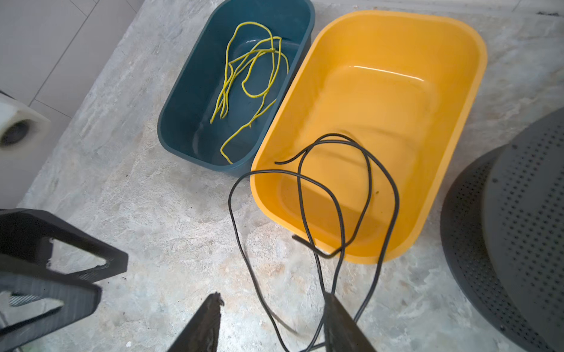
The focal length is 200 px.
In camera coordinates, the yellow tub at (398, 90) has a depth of 27.4 centimeters.
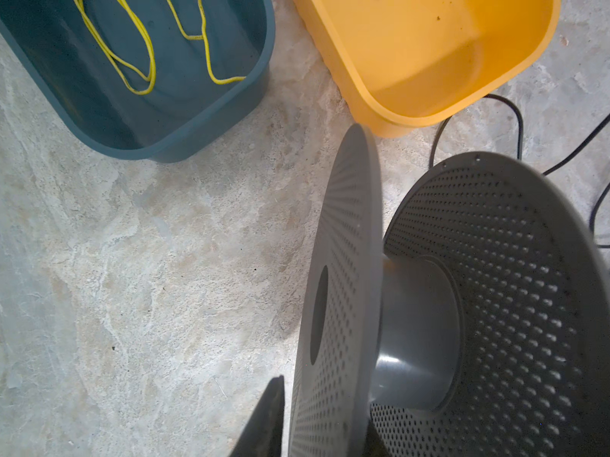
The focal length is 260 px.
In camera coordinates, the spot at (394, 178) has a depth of 25.4 centimeters.
